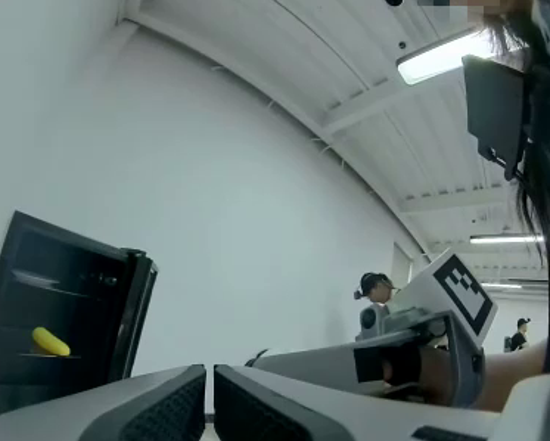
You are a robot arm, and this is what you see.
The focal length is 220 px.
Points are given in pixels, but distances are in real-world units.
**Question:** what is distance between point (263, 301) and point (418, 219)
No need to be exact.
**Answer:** Approximately 342cm

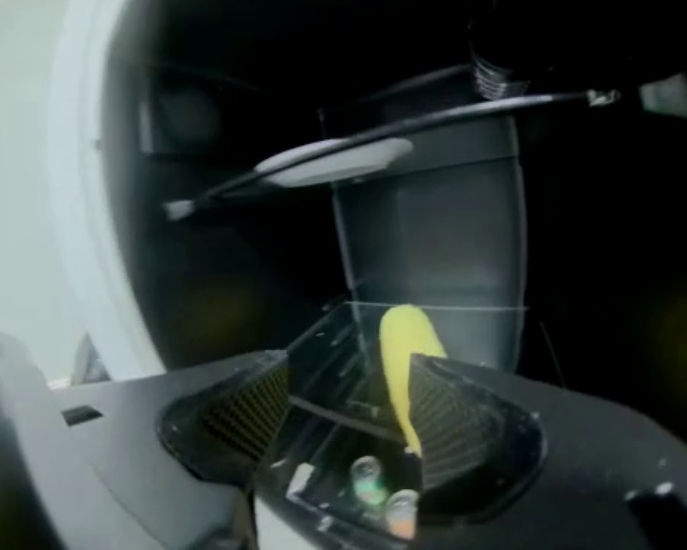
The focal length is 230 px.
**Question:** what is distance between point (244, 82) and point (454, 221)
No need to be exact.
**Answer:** Approximately 33cm

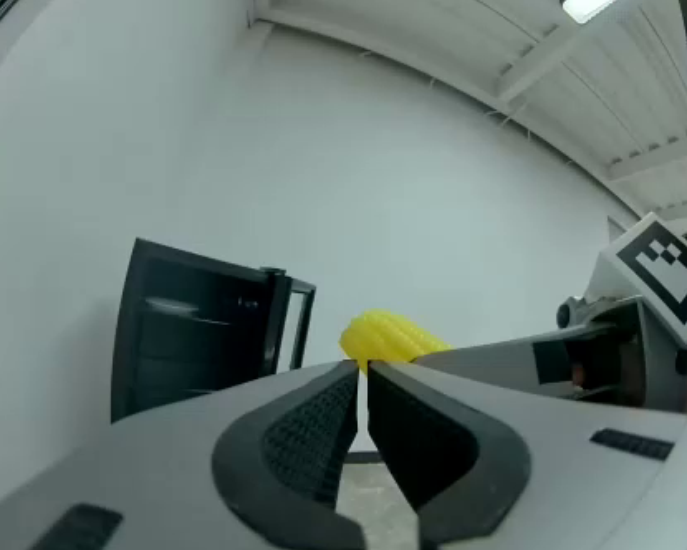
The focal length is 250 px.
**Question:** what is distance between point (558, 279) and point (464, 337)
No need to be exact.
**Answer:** Approximately 119cm

